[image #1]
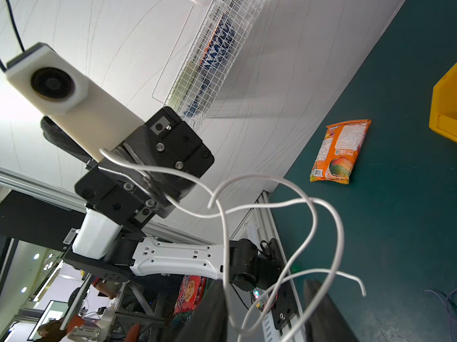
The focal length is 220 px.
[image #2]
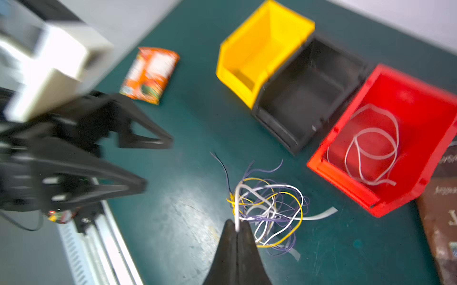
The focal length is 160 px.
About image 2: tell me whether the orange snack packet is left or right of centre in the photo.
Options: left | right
left
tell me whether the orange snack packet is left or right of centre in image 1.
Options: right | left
right
